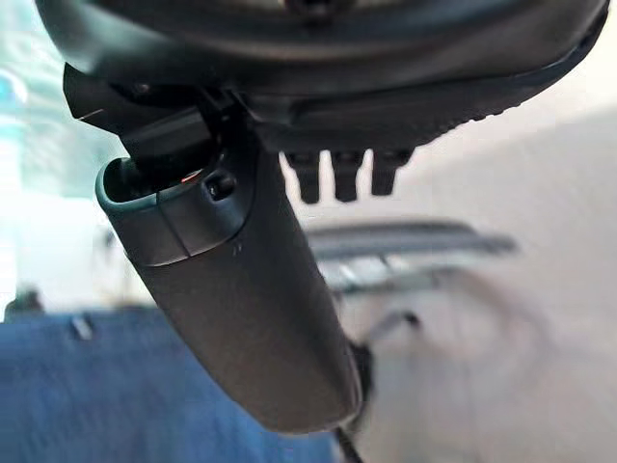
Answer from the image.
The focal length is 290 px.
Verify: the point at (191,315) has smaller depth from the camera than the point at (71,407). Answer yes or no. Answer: Yes.
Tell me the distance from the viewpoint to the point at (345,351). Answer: 118 millimeters.
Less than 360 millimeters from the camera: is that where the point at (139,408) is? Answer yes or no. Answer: Yes.
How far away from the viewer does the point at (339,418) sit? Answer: 121 millimeters.
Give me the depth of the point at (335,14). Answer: 46 millimeters.
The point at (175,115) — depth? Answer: 60 millimeters.
